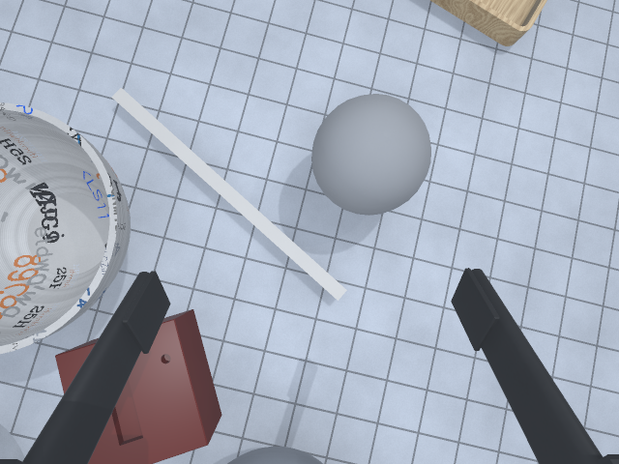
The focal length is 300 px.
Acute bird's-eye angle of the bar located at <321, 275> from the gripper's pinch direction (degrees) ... 42
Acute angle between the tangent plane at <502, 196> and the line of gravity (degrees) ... 90
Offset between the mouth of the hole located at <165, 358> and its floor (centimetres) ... 0.4
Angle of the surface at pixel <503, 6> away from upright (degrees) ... 90
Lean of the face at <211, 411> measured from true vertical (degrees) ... 0
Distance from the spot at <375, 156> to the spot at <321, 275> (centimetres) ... 8.4
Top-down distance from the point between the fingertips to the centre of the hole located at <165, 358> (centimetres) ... 8.7
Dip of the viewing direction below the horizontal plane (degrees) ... 84
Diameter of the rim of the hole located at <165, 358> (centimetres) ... 0.5
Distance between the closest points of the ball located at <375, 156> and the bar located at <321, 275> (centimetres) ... 3.6
